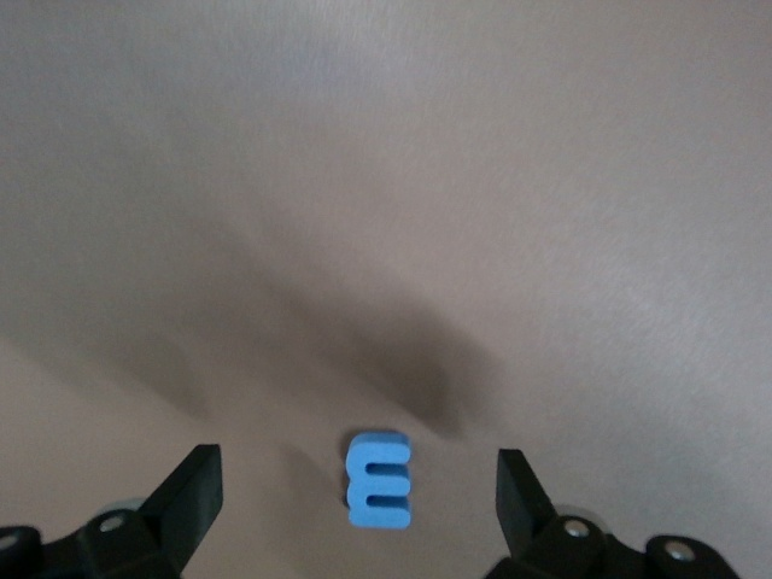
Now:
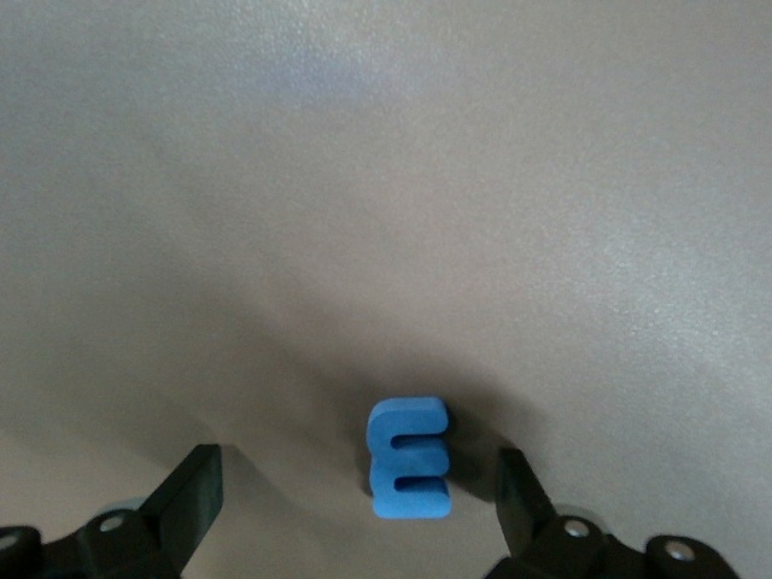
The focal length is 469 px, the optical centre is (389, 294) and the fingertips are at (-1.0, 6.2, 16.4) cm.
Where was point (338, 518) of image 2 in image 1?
[321, 522]
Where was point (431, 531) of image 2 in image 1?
[393, 538]
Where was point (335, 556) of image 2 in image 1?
[317, 553]
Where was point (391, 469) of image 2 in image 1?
[364, 489]
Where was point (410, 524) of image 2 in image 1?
[377, 532]
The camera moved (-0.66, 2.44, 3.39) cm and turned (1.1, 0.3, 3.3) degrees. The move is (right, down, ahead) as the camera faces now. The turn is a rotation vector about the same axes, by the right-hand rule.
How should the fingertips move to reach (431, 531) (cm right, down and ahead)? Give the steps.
Match in image 1: (393, 538)
Lens distortion: small
Without the rotation = (393, 538) rotated by (-1.1, -0.3, -3.3) degrees = (405, 549)
Parallax in x = 405 - 431 = -26 px
Pixels from centre = 405 - 389 = 16 px
Depth = (focal length * move right - pixels from centre * move ahead) / parallax = (469 * (-0.66) - 16 * 3.39) / (-26) = (-309.54 - 54.24) / (-26) = -363.78 / (-26) = 14.0 cm
Right of the camera = (x - centre x) * depth / focal length = (431 - 389) * 14.0 / 469 = 1.3 cm
Down from the camera = (y - centre y) * depth / focal length = (531 - 294) * 14.0 / 469 = 7.1 cm
From the fingertips = (right, down, depth) - fingertips = (1.3, 7.1, 14.0) - (-1.0, 6.2, 16.4) = (2.3, 0.9, -2.4) cm
Between the fingers? maybe
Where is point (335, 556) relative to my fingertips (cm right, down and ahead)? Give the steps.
Match in image 1: (317, 553)
Lens distortion: small
Without the rotation = (317, 553) rotated by (-1.1, -0.3, -3.3) degrees = (329, 569)
Parallax in y = 569 - 556 = 13 px
Pixels from centre = 569 - 294 = 275 px
Depth = (focal length * move down - pixels from centre * move ahead) / parallax = (469 * 2.44 - 275 * 3.39) / 13 = (1144.36 - 932.25) / 13 = 212.11 / 13 = 16.3 cm
Right of the camera = (x - centre x) * depth / focal length = (335 - 389) * 16.3 / 469 = -1.9 cm
Down from the camera = (y - centre y) * depth / focal length = (556 - 294) * 16.3 / 469 = 9.1 cm
From the fingertips = (right, down, depth) - fingertips = (-1.9, 9.1, 16.3) - (-1.0, 6.2, 16.4) = (-0.9, 2.9, -0.1) cm
Between the fingers? no
